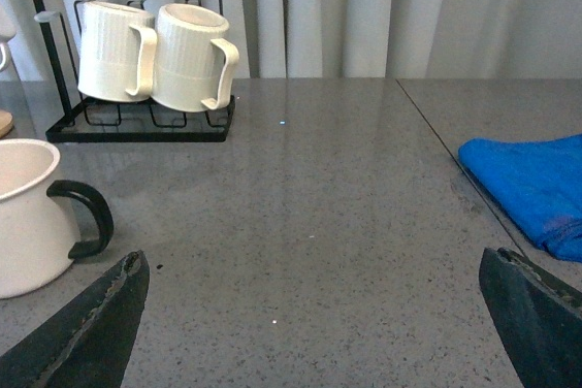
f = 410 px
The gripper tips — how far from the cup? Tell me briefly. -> 236 millimetres in a straight line.
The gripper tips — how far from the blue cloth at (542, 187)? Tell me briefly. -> 366 millimetres away.
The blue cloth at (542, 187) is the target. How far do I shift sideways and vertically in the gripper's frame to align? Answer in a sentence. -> It's 242 millimetres right and 134 millimetres down.
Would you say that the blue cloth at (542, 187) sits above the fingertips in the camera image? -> Yes.
